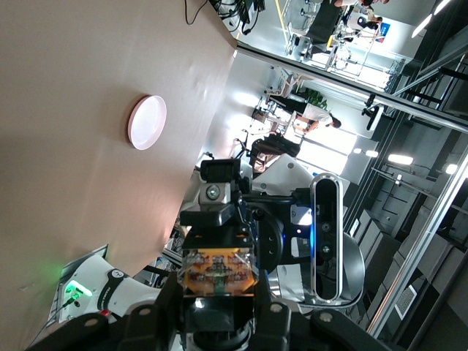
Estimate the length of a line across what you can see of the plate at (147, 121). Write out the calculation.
True size ≈ 18.1 cm
Edges: (138, 148), (155, 95)
Size in the image = √((155 − 138)² + (148 − 95)²) = 56 px
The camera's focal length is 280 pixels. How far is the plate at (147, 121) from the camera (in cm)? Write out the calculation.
Distance from the camera = focal length × true size / size in the image = 280 × 18.1 / 56 = 90.5 cm
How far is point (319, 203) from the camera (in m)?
0.23
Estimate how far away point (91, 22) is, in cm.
59.4
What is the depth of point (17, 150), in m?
0.55
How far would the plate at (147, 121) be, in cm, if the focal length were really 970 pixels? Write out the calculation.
Distance from the camera = focal length × true size / size in the image = 970 × 18.1 / 56 = 313.5 cm
